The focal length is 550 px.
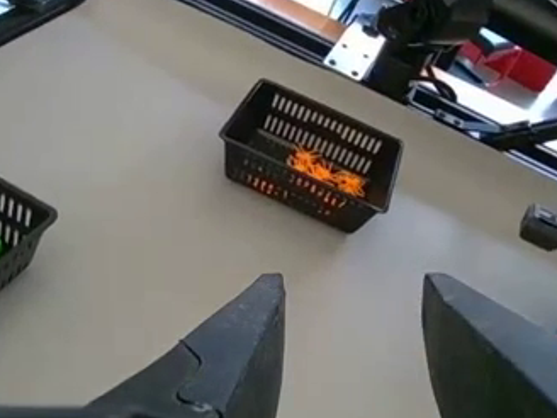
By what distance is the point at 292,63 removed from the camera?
62.1 cm

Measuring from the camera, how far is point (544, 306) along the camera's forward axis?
0.506 metres

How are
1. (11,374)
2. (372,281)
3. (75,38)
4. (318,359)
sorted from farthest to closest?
(75,38) → (372,281) → (318,359) → (11,374)

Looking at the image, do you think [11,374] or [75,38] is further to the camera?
[75,38]

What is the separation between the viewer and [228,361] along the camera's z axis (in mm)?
70

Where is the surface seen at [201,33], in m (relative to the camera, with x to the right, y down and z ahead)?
(-0.086, -0.197, 0.615)

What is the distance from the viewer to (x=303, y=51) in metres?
0.703

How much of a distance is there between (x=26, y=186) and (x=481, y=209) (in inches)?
17.16

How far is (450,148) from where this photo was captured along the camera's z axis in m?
0.615

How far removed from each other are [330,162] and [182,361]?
48.0cm

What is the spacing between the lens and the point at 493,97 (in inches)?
28.84

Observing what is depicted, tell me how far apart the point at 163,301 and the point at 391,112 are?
0.357m

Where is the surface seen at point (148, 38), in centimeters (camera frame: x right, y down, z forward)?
(-14.2, -18.7, 60.1)

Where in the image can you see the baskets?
[311, 162]

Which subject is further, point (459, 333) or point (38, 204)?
point (38, 204)

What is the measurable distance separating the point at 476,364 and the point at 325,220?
41.3 cm

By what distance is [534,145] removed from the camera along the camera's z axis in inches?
25.12

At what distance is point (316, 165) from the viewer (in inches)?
20.73
